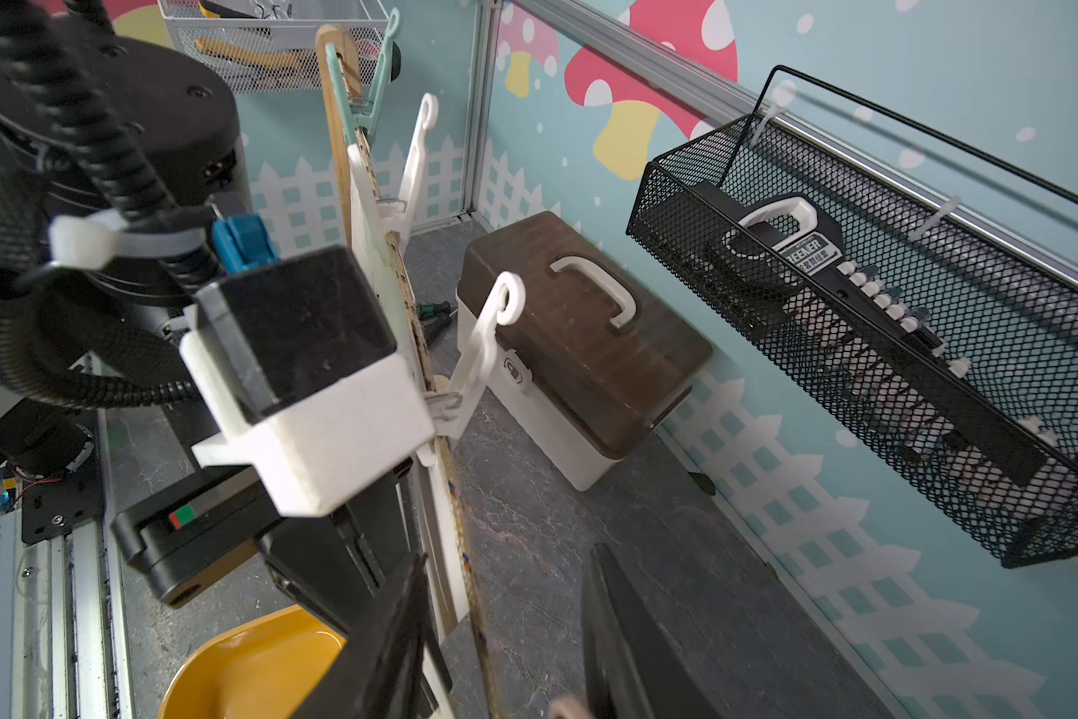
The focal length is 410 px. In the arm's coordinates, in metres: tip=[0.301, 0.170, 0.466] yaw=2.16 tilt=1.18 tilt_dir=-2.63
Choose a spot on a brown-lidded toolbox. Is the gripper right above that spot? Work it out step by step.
Brown-lidded toolbox: at (602, 356)
Going straight down, the gripper lands at: (421, 696)
Offset right in the picture ≈ 0.161 m
Offset up in the picture ≈ 0.281 m
Picture right, in the arm's axes = (cos(yaw), sin(yaw)) = (cos(2.16), sin(2.16)) = (-0.556, 0.831)
Picture up, in the arm's axes = (-sin(yaw), cos(yaw)) = (-0.831, -0.556)
Move = offset right · picture right + offset up · picture up = 0.161 · (-0.556, 0.831) + 0.281 · (-0.831, -0.556) = (-0.323, -0.022) m
Target = tip + move = (0.301, 0.170) + (-0.323, -0.022) = (-0.022, 0.148) m
Length of the move = √((-0.323)² + (-0.022)²) = 0.324 m
Lined up (within 0.02 m)? 0.324 ≥ 0.02, so no
